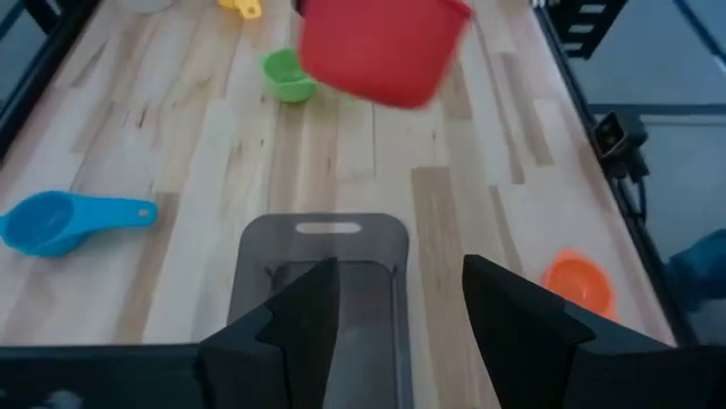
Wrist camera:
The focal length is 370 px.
Pulling a blind down over this picture from the top, which disappears first: the red measuring cup @ (377, 43) or the blue measuring cup @ (47, 226)?
Answer: the red measuring cup
Does nudging the red measuring cup @ (377, 43) on its right side, as the camera sees it, move it closer or farther, relative to the blue measuring cup @ (47, 226)?
Answer: closer
If the blue measuring cup @ (47, 226) were nudged slightly leftward in the image, would it get farther sideways from the red measuring cup @ (377, 43)?
Answer: yes
A gripper starting at the camera moves straight at a fixed speed. Which of the red measuring cup @ (377, 43) or the blue measuring cup @ (47, 226) takes less time to reach?
Answer: the red measuring cup
Suppose someone stood far beyond both objects, looking straight back toward the camera. Which would be farther from them, the blue measuring cup @ (47, 226) or the red measuring cup @ (377, 43)?
Answer: the red measuring cup
